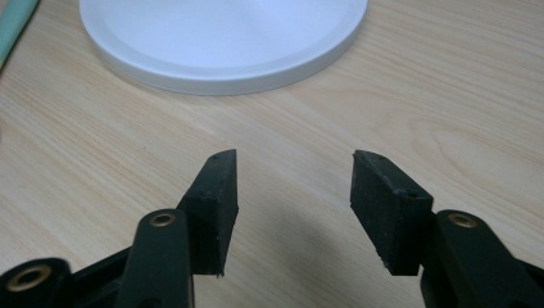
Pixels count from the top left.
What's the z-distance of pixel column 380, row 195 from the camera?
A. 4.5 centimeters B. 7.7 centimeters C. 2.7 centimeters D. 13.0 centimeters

B

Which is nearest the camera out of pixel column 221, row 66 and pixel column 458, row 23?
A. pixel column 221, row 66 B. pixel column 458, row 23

A

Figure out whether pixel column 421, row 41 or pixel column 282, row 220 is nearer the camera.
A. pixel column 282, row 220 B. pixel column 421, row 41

A

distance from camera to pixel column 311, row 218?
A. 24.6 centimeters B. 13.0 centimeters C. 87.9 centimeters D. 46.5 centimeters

B

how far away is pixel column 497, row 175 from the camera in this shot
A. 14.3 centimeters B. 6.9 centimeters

A

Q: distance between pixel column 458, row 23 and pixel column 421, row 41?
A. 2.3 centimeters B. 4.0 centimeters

B

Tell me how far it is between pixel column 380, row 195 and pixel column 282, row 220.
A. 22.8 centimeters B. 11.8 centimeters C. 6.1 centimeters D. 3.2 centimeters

C

